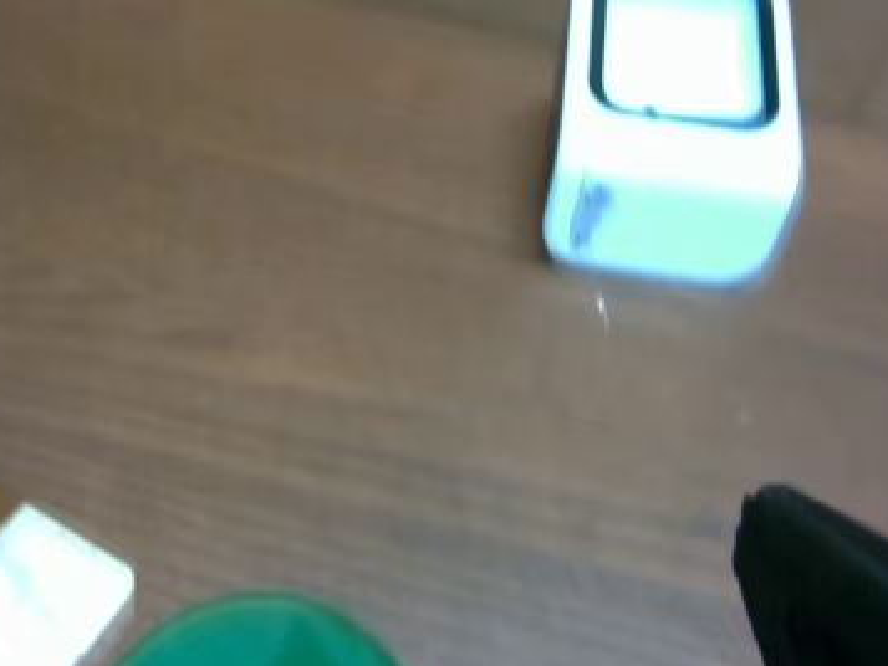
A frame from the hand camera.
Question: How far apart sideways are the gripper tips and the green lid, and in what direction?
Answer: Roughly 13 mm to the left.

Question: What's the forward offset of the green lid from the fingertips along the tool axis?
Answer: That'd be 84 mm.

Question: How far vertically does the green lid sit from the gripper's forward line, in the gripper's own frame?
Answer: Shift 126 mm down to line up.

